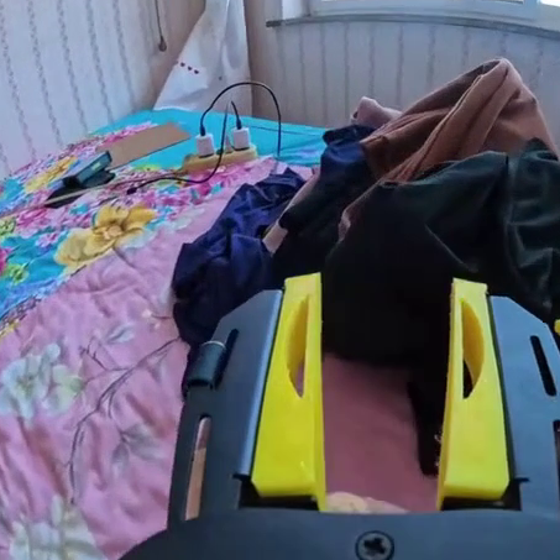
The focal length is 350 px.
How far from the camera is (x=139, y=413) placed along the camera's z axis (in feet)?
1.19

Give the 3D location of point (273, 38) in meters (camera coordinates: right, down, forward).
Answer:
(-0.108, -1.216, 1.559)

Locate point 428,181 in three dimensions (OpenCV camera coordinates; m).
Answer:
(0.096, -0.067, 0.210)

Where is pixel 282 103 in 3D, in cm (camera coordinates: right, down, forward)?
(-3.0, -94.6, 176.7)

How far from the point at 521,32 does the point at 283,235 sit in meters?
1.17

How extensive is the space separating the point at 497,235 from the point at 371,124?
34.0cm

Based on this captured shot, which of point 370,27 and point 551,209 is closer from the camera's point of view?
point 551,209

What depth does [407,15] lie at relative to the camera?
1.06 m

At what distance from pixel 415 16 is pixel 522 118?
112.6 centimetres

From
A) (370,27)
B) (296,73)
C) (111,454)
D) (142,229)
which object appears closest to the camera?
(111,454)

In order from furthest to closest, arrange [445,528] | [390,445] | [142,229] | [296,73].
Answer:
[296,73]
[142,229]
[390,445]
[445,528]

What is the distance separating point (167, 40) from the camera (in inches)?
60.55

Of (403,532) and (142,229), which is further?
(142,229)

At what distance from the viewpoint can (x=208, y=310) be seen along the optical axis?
1.388 feet

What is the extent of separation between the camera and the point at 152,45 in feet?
4.95

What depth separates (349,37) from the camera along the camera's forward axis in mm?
1291

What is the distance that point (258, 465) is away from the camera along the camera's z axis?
6.8cm

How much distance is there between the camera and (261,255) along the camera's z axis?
1.341 feet

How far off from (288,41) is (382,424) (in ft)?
5.88

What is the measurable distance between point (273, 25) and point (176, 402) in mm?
1780

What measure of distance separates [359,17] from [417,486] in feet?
5.29

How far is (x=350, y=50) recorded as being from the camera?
4.344ft

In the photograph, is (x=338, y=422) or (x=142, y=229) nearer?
(x=338, y=422)
